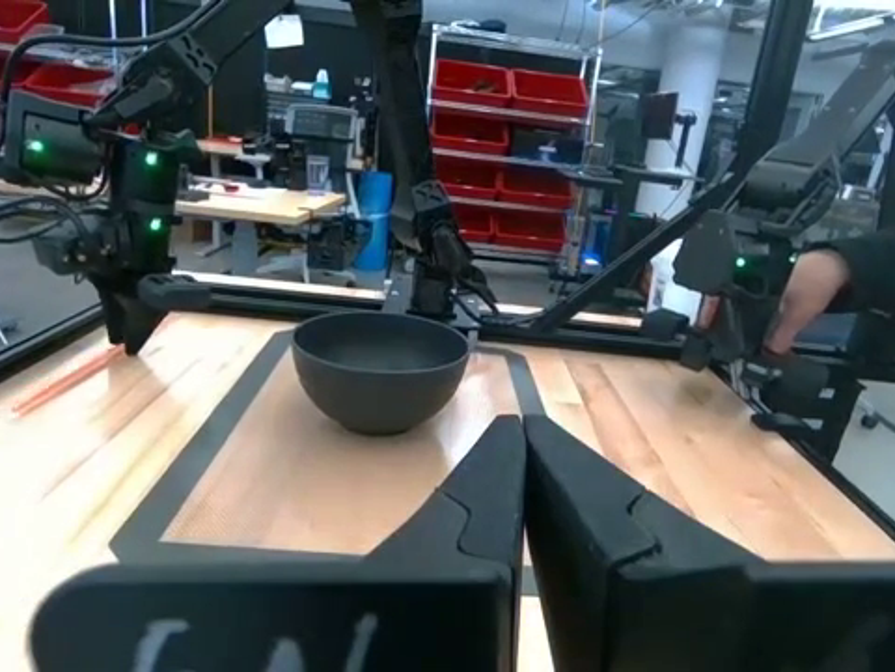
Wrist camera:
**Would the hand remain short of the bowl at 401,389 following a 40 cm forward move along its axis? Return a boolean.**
False

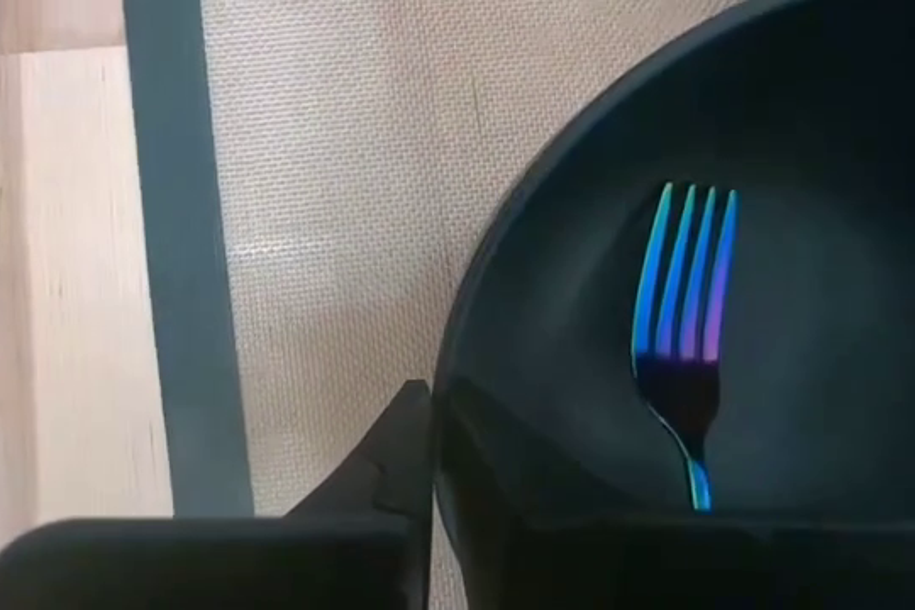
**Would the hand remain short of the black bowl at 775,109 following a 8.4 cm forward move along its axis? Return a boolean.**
False

